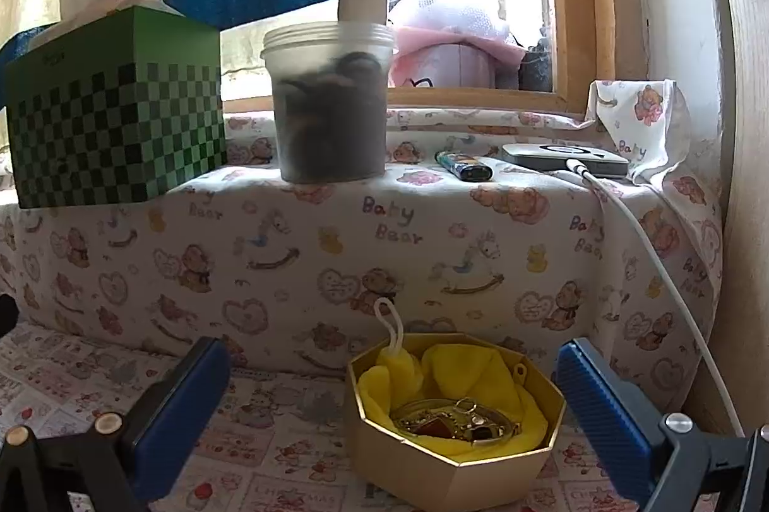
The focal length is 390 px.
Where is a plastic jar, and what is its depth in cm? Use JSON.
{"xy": [326, 69], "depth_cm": 22.6}
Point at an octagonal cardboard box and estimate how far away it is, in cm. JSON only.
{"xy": [441, 487], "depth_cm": 14.3}
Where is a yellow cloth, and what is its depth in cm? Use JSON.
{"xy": [452, 370], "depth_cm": 23.0}
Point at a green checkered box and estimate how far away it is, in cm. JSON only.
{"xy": [115, 108], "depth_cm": 19.5}
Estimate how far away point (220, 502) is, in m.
0.153
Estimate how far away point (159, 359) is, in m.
0.271
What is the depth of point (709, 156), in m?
0.229
